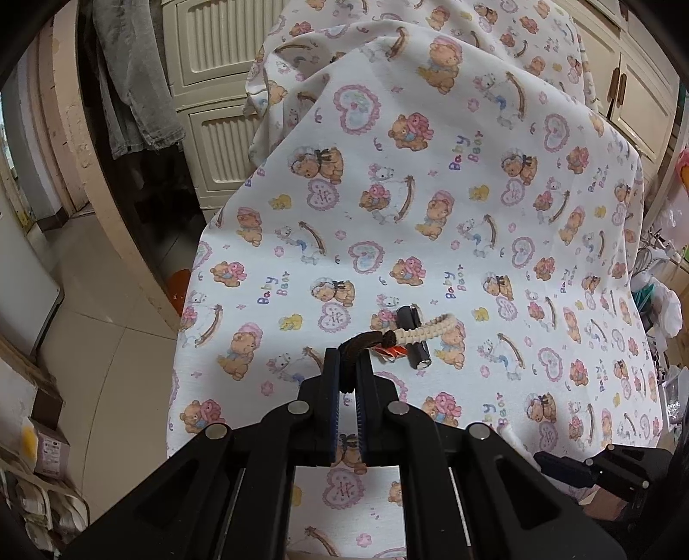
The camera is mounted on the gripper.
How far is the spot at pixel x=230, y=237 from the battery located at x=419, y=355 in cm?
20.1 cm
Of the battery located at x=419, y=355 and the spot at pixel x=230, y=237, which sits deeper in the scene?
The spot at pixel x=230, y=237
Out of the spot at pixel x=439, y=404 and the spot at pixel x=173, y=224, which one is the farther away?
The spot at pixel x=173, y=224
